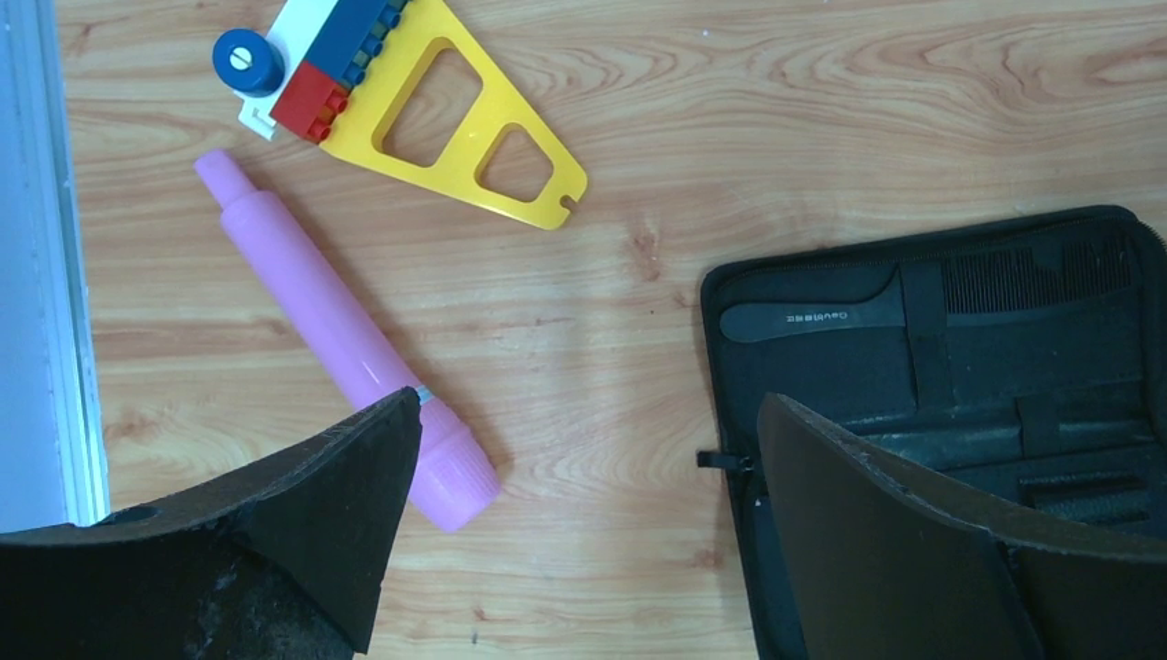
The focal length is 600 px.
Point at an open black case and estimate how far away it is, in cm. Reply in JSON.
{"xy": [950, 481], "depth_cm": 9.3}
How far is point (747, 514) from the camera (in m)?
0.307
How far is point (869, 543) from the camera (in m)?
0.091
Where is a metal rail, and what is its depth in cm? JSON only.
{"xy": [35, 275], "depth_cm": 37.5}
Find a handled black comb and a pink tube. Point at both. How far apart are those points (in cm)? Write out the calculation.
Handled black comb: at (826, 321), depth ≈ 30.2 cm
Pink tube: at (337, 330), depth ≈ 29.8 cm
Difference across the image ≈ 24.7 cm
Depth difference = 30.2 - 29.8 = 0.4 cm
Straight-line distance = sqrt(difference across the image^2 + depth difference^2) = sqrt(24.7^2 + 0.4^2) = 24.7 cm
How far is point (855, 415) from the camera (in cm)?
30.5
